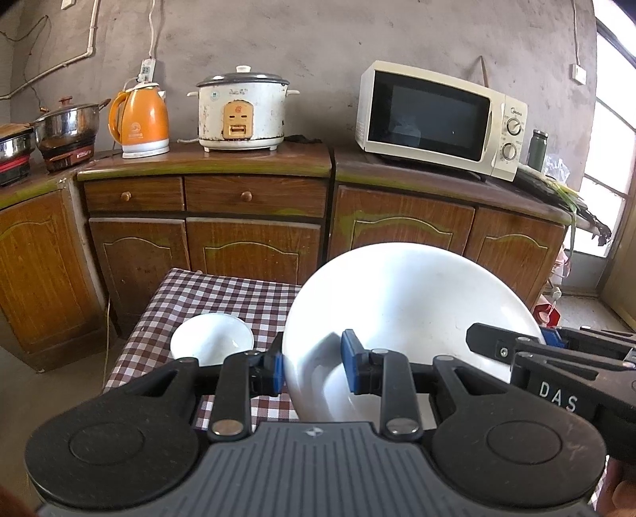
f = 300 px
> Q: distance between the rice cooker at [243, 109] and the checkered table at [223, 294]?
Best guess: 47.6 cm.
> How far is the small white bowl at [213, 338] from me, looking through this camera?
It's roughly 45.9 cm from the lens.
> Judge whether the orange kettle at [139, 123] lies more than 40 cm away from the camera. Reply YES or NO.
YES.
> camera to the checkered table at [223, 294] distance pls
Approximately 61.7 cm.
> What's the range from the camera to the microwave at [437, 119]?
Looks like 64.0 cm.
